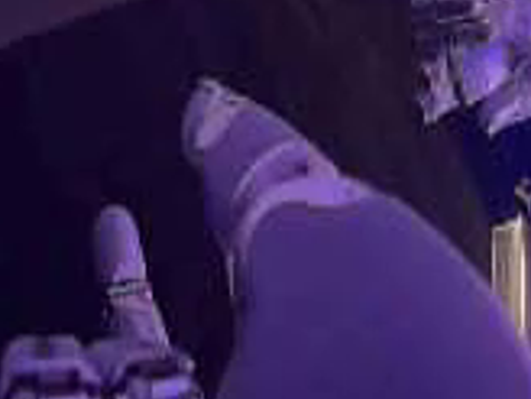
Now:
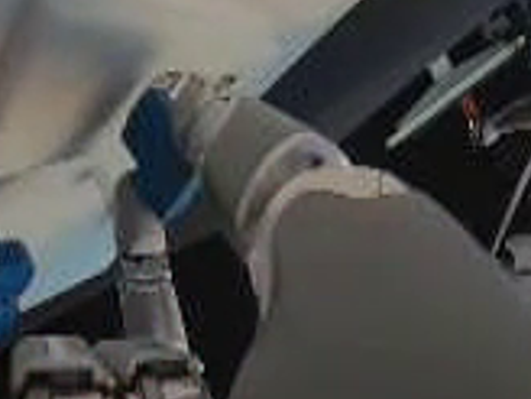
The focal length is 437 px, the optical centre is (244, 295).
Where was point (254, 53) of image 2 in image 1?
out of view
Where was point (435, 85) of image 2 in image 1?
out of view
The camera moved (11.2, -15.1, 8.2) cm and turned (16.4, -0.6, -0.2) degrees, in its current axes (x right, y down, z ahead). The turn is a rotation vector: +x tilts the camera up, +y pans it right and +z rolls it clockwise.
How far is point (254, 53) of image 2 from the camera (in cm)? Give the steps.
Match in image 1: out of view, so can't triangulate
Estimated depth ≈ 17.1 cm
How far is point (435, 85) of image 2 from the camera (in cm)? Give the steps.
Match in image 1: out of view, so can't triangulate
Estimated depth ≈ 139.2 cm
